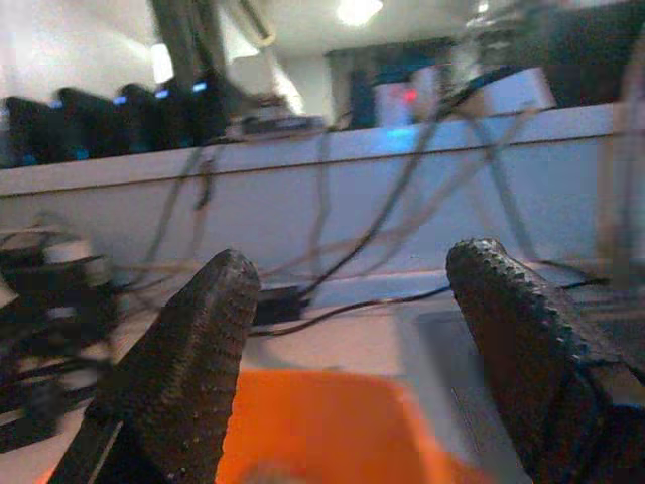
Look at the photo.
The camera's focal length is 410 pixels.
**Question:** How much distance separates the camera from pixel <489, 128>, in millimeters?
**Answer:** About 474 millimeters from the camera.

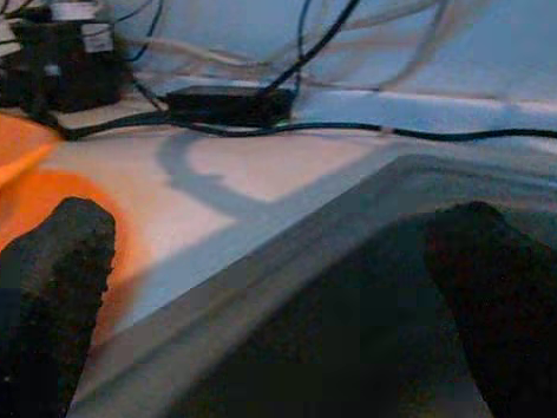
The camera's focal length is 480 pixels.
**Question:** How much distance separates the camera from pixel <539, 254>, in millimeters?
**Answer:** About 80 millimeters from the camera.

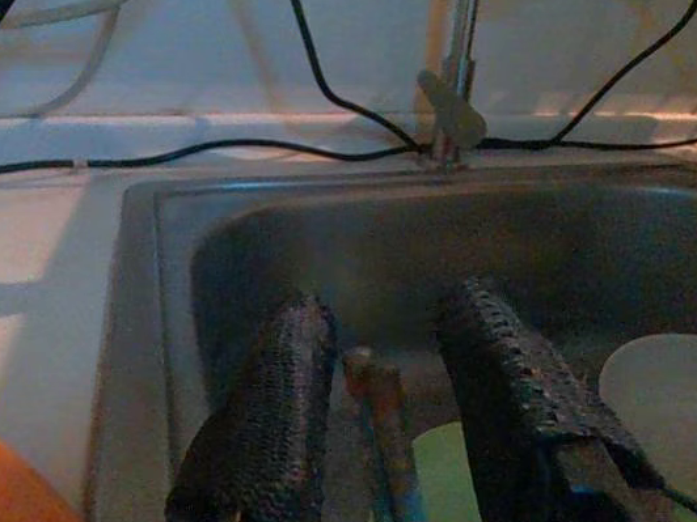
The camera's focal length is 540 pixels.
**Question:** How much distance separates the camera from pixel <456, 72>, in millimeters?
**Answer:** About 423 millimeters from the camera.

